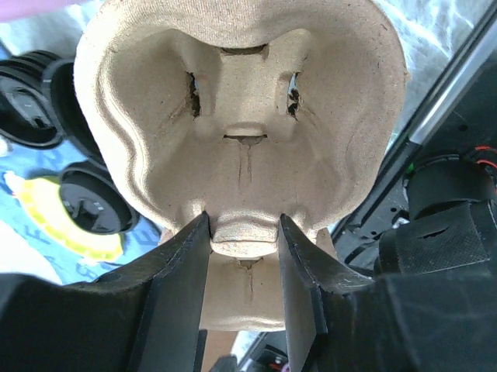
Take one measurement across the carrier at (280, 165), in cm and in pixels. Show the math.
Real size ≈ 10.1 cm
Edge pixels: (106, 165), (379, 165)
Size in pixels = 379 − 106 = 273 px
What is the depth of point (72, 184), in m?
0.283
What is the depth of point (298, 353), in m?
0.078
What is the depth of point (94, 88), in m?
0.090
